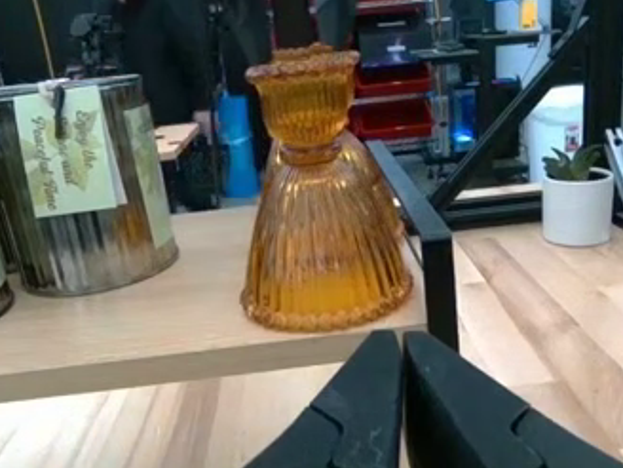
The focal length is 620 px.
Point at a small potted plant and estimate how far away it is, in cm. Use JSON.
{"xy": [578, 185], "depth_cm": 66.6}
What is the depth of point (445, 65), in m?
3.275
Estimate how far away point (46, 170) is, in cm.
25.6
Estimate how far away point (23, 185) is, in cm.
26.6
